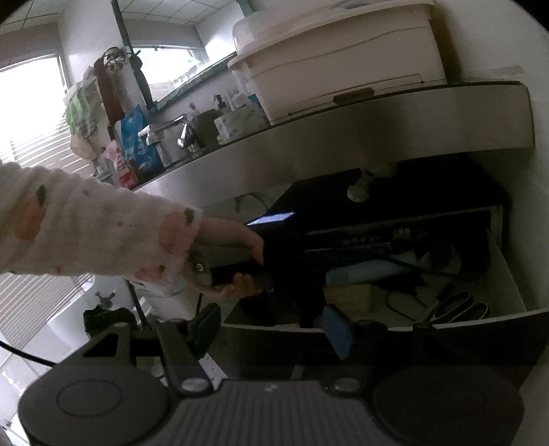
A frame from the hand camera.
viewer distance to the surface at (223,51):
214.0 cm
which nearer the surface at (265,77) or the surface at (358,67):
The surface at (358,67)
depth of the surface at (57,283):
109.4 cm
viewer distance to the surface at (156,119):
95.2 cm
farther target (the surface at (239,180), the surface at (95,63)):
The surface at (95,63)
